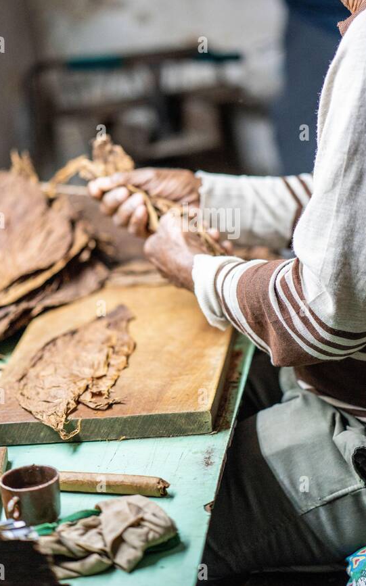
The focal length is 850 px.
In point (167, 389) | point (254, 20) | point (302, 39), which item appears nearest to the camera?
point (167, 389)

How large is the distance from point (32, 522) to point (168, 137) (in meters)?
4.26

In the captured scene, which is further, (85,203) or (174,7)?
(174,7)

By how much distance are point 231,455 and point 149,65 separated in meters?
3.91

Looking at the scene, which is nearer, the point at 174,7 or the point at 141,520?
the point at 141,520

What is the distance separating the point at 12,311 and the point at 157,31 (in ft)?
12.0

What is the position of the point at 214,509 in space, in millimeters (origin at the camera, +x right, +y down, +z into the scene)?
(65, 442, 1757)

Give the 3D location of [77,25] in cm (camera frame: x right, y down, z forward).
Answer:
(-67, -169, 531)

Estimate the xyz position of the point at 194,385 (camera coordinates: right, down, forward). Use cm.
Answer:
(2, 19, 179)

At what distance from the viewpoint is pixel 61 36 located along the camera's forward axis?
531cm

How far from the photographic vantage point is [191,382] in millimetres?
1803

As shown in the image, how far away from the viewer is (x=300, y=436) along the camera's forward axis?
1773 millimetres

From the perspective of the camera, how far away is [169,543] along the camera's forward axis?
1.42 metres

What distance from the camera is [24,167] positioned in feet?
8.26

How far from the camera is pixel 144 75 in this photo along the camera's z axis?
17.9 feet

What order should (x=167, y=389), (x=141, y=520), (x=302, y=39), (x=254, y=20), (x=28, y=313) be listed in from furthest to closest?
(x=254, y=20) > (x=302, y=39) > (x=28, y=313) > (x=167, y=389) > (x=141, y=520)

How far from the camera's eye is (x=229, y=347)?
6.51ft

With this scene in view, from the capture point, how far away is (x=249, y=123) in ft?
18.4

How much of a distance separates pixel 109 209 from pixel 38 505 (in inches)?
39.1

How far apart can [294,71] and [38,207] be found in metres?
1.53

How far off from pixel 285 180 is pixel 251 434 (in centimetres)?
75

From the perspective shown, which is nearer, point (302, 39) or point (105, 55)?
point (302, 39)

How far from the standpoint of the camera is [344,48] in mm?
1385
